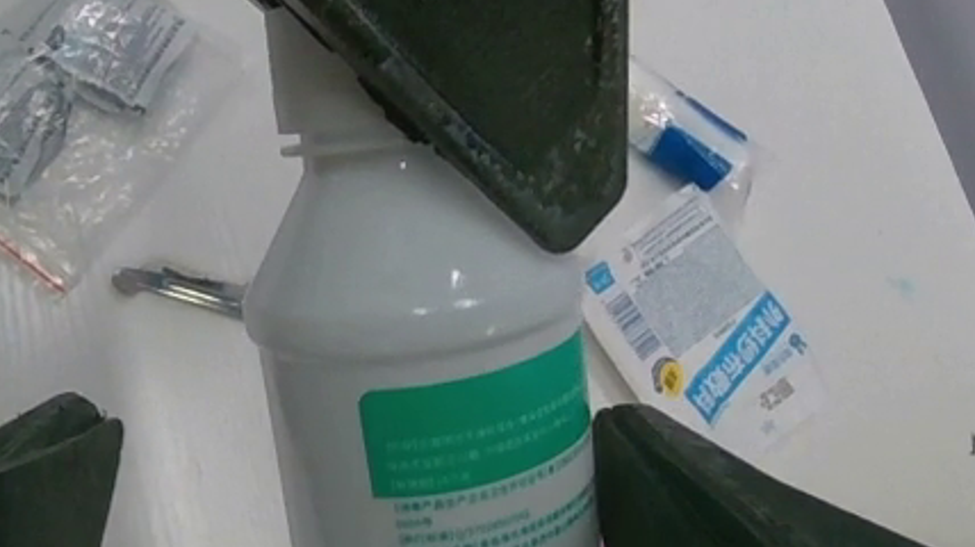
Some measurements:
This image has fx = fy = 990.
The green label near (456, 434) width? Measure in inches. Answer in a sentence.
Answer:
The real width of the green label near (456, 434) is roughly 0.5 inches.
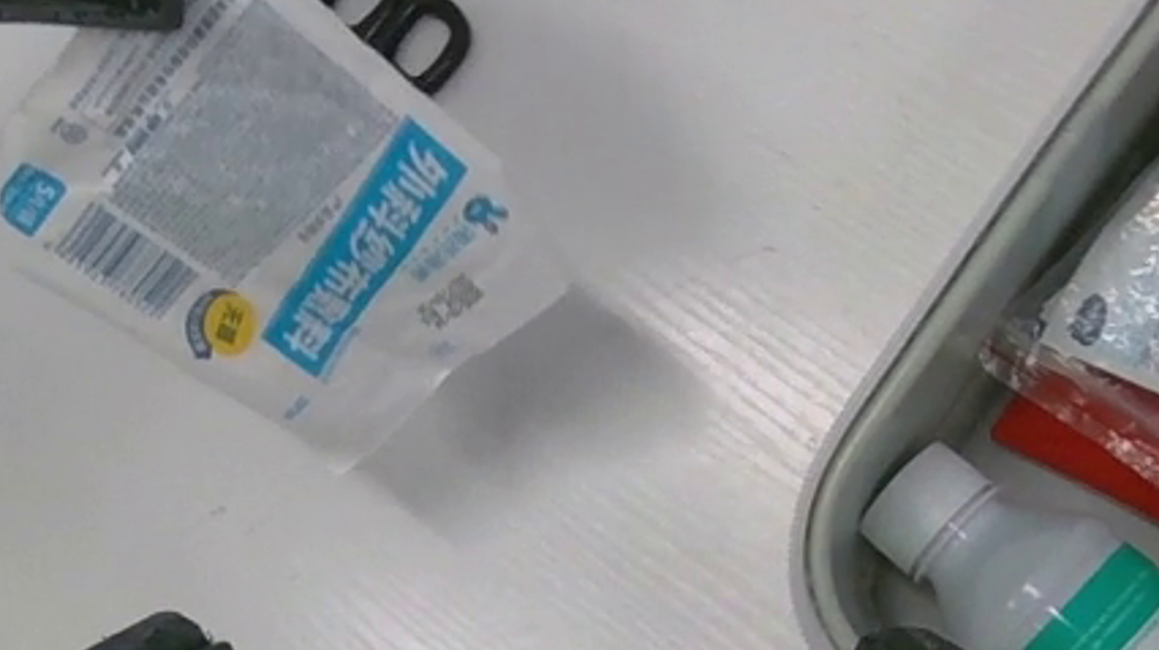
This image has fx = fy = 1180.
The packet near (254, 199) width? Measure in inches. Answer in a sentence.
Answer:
The real width of the packet near (254, 199) is roughly 4.1 inches.
